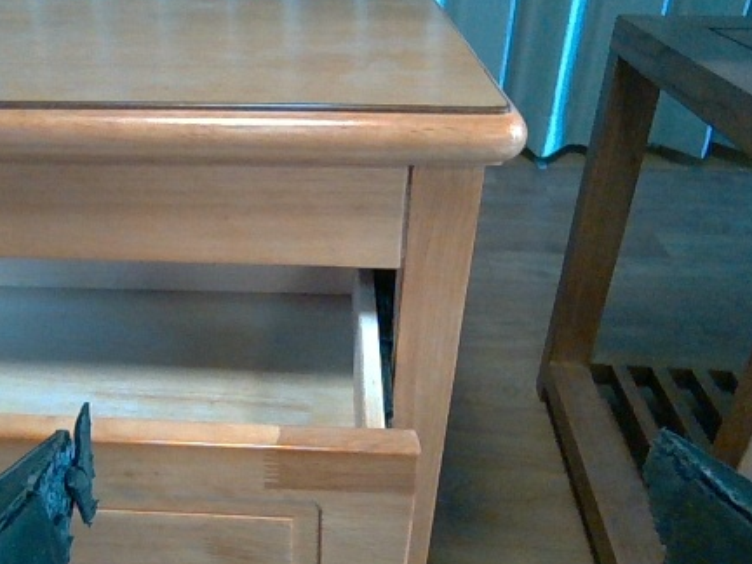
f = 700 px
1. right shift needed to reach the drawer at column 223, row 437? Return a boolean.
false
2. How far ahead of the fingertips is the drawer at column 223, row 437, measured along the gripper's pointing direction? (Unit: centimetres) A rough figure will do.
13
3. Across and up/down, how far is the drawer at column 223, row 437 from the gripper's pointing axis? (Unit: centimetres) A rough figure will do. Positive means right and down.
(-4, 12)
